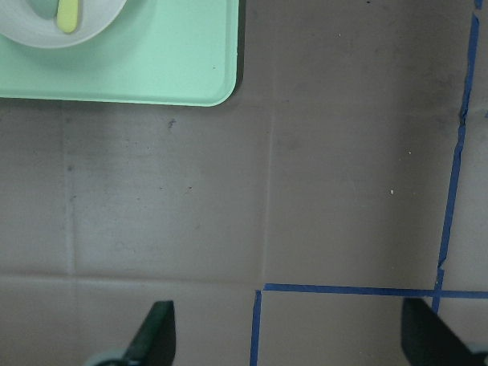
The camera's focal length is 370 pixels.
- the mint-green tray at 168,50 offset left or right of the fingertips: left: 4.7 inches
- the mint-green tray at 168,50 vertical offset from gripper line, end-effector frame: up: 6.8 inches
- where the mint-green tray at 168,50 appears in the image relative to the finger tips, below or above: above
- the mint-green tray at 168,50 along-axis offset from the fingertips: 11.4 inches
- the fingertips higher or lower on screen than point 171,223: lower
